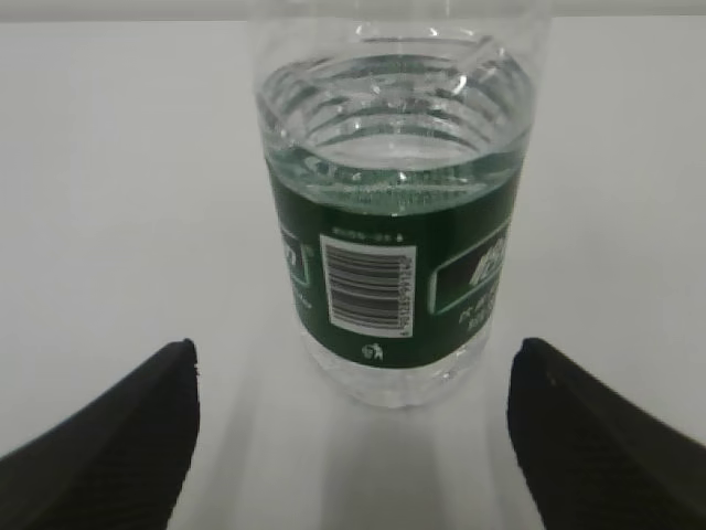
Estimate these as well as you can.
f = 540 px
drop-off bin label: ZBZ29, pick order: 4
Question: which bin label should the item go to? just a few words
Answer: ZBZ29

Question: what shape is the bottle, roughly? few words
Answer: roughly cylindrical

Question: How far is point (71, 424) located from the bottle at (398, 220)? Roughly is fine. Don't use digits.
Answer: seven centimetres

Question: What's the camera depth reading for point (71, 424)? Roughly is fine. Don't use digits.
Answer: eight centimetres

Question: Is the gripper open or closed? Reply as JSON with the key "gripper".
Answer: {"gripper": "open"}

Question: Work out how much farther point (143, 89) lies from the camera than the bottle at (398, 220) does. Roughly is fine. Don't use digits.
Answer: twenty centimetres

Question: Camera-to-point (235, 311) range? Roughly is fine. Don't use digits.
Answer: nineteen centimetres

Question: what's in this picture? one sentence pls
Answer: A clear plastic bottle with a green label and some clear liquid in it stands on a plain pale surface, with two dark gripper fingers in the foreground.

